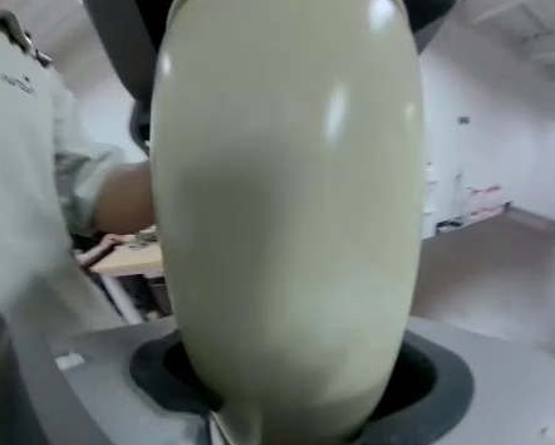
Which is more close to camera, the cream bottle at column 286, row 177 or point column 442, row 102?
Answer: That would be the cream bottle at column 286, row 177.
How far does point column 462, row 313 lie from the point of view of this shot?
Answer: Estimated at 10.6 inches.
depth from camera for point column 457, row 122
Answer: Around 56.9 inches.
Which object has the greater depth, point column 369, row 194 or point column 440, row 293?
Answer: Point column 440, row 293 is further away.
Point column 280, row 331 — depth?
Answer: Looks like 1.7 inches.
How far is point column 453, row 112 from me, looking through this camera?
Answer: About 55.5 inches.
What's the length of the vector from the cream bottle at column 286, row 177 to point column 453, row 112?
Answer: approx 105.4 inches
